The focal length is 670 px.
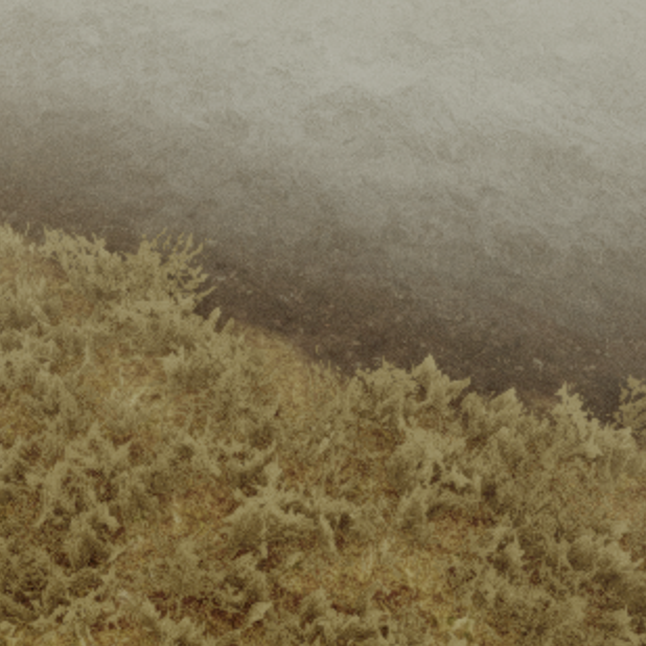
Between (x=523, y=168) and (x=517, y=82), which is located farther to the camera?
(x=517, y=82)

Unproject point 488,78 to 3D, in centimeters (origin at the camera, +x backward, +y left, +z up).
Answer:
(-853, -203, 311)

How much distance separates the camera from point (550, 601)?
3880 millimetres

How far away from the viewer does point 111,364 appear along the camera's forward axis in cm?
466

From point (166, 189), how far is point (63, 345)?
2.10m

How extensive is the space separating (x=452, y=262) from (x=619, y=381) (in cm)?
158

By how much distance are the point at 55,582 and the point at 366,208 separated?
425cm

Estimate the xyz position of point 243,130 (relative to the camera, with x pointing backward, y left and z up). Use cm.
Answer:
(-693, 87, 207)

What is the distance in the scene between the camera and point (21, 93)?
22.1 feet

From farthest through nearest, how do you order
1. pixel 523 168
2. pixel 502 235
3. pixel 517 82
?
pixel 517 82 > pixel 523 168 > pixel 502 235

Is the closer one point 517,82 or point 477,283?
point 477,283

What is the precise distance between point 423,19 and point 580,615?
26.8 feet

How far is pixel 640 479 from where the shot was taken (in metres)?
4.87

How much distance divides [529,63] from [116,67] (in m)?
5.35

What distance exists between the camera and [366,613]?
3.75m

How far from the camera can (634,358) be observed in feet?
18.5

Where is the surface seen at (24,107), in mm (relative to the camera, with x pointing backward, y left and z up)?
(-6560, 3168, 2288)

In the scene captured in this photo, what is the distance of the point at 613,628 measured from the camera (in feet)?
13.4

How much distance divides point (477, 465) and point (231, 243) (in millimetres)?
2739

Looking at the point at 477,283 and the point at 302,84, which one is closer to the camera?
the point at 477,283

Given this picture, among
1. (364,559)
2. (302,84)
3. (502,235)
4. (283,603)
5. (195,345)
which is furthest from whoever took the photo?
(302,84)

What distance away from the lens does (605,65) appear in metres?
9.19

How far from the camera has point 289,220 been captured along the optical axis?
6.06 meters
